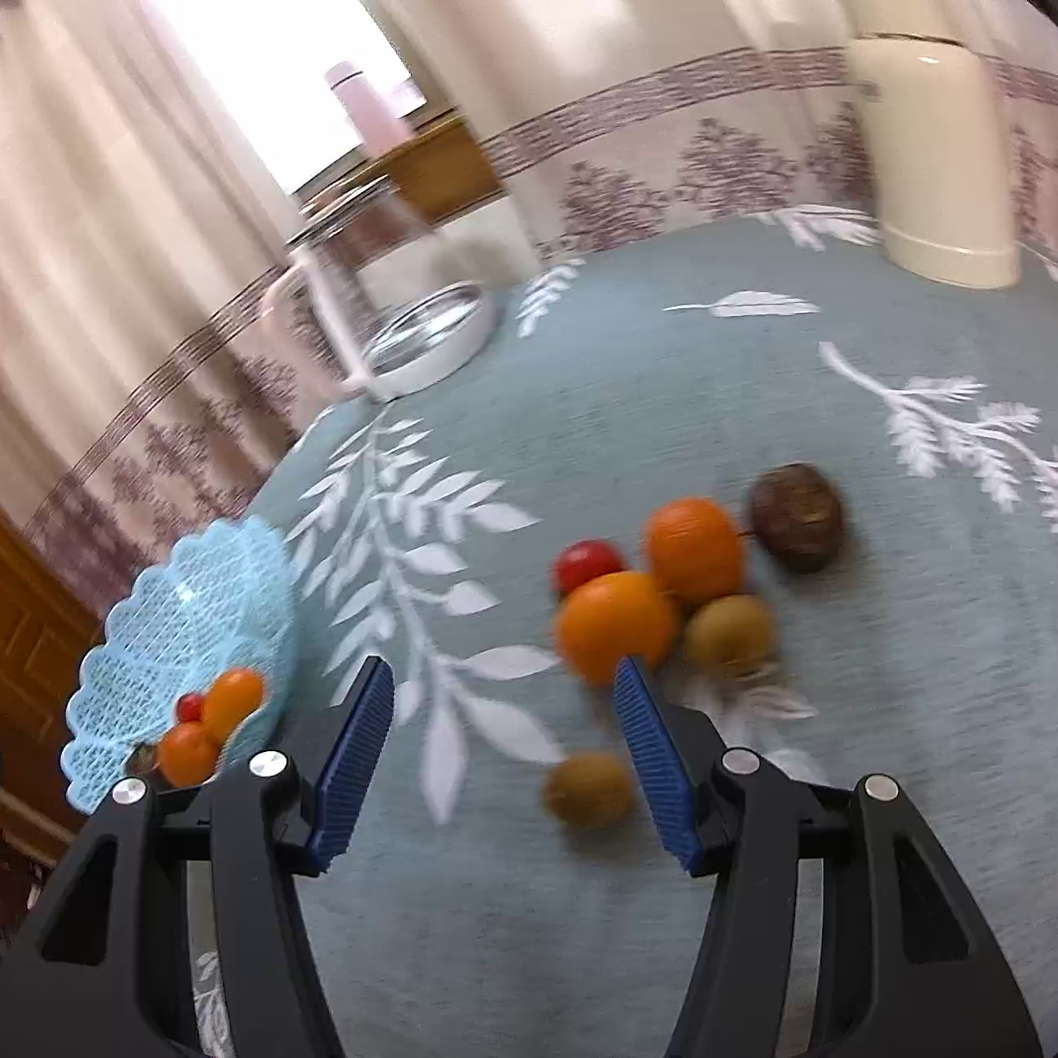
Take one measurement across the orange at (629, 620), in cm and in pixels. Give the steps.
Actual size ≈ 4.0 cm
Endpoints: (559, 650), (670, 603)
Apparent size = √((670 - 559)² + (650 - 603)²) = 121 px
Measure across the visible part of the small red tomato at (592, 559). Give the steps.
Actual size ≈ 2.7 cm
Endpoints: (552, 577), (616, 549)
Apparent size = √((616 - 552)² + (577 - 549)²) = 70 px
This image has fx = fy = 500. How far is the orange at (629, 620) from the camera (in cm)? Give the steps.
Depth = focal length × actual size / apparent size = 500 × 4.0 / 121 = 16.5 cm
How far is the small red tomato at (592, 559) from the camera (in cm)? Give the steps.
Depth = focal length × actual size / apparent size = 500 × 2.7 / 70 = 19.3 cm
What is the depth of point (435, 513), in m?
0.293
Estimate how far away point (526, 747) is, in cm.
17.3
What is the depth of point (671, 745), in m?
0.079
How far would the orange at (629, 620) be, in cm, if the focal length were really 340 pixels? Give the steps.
Depth = focal length × actual size / apparent size = 340 × 4.0 / 121 = 11.2 cm
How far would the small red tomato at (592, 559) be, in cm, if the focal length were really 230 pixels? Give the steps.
Depth = focal length × actual size / apparent size = 230 × 2.7 / 70 = 8.9 cm
